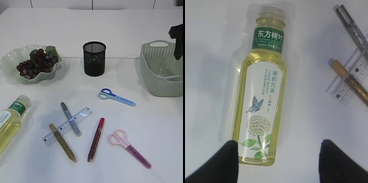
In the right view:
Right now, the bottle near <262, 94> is 14.6 cm from the gripper tips.
